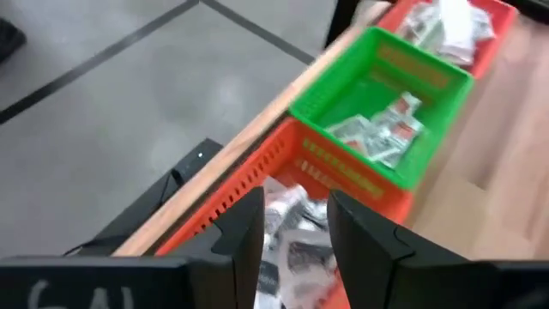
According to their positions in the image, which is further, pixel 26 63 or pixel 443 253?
pixel 26 63

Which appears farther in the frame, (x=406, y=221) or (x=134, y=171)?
(x=134, y=171)

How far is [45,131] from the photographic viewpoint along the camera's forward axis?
1.219 m

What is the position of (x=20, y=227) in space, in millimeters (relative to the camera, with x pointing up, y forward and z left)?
(-262, 1017, 947)

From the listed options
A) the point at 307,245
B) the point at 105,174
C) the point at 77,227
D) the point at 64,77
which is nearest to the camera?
the point at 307,245

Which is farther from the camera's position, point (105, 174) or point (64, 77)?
point (64, 77)

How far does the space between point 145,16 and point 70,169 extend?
101.4 cm

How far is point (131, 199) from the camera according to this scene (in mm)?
1095

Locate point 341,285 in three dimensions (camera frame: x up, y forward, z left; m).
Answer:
(-0.085, 0.182, -0.043)

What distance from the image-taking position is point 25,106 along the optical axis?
1.278m

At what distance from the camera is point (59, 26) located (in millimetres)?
1553

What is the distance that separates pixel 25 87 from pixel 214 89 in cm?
90.7

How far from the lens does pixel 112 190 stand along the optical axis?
1.106 metres

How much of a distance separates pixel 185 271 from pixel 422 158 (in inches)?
8.56

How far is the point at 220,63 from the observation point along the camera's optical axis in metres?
1.479

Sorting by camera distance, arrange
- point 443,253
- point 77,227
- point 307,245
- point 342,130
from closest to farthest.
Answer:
point 443,253 → point 307,245 → point 342,130 → point 77,227

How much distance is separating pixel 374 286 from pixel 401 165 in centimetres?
20.5

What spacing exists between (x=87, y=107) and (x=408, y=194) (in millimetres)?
1494

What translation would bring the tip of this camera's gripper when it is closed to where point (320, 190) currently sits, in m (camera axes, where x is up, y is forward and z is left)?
(-0.011, 0.139, -0.029)

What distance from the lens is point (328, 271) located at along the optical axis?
0.189 meters

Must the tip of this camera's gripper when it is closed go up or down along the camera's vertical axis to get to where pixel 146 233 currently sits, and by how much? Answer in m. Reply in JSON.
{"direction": "down", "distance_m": 0.040}

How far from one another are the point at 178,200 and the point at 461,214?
25.5cm

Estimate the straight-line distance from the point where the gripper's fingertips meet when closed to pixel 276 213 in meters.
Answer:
0.094

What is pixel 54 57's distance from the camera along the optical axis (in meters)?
1.435

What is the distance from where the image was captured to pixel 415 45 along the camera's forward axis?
27.5cm

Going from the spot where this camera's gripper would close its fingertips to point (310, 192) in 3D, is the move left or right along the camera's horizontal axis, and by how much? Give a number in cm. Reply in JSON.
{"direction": "right", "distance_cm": 2.1}

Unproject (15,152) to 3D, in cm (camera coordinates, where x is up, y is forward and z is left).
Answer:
(1.9, 116.2, 110.4)
